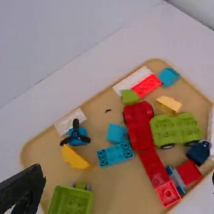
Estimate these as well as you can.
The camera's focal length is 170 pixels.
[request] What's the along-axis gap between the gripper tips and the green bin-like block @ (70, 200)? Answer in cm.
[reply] ~12.4 cm
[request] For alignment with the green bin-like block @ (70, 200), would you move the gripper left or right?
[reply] Left
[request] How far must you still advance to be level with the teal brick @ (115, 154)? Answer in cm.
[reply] ~18.1 cm
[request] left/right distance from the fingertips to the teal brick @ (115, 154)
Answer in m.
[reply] Left: 0.023 m
